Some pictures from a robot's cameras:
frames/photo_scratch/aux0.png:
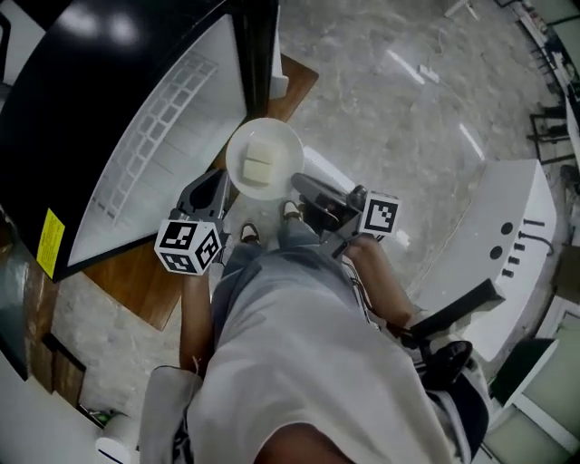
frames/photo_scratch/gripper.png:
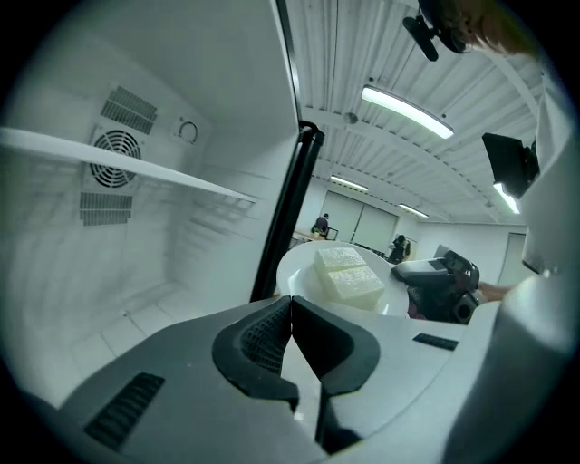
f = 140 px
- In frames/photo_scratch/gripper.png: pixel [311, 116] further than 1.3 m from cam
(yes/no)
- Yes.
